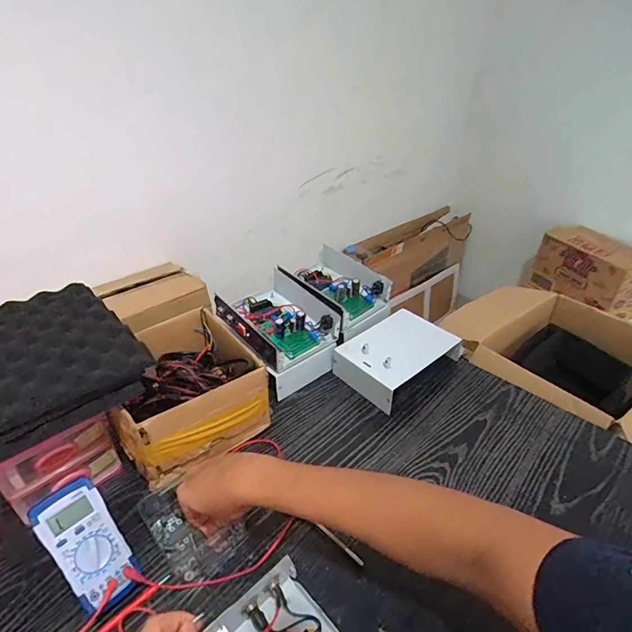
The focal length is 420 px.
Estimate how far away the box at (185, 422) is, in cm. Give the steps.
Edges: (123, 450), (264, 367)
Real size: about 25.8 cm
Apparent size = sqrt((264 - 123)^2 + (450 - 367)^2) = 164 px
Distance = focal length * real size / apparent size = 420 * 25.8 / 164 = 66.1 cm
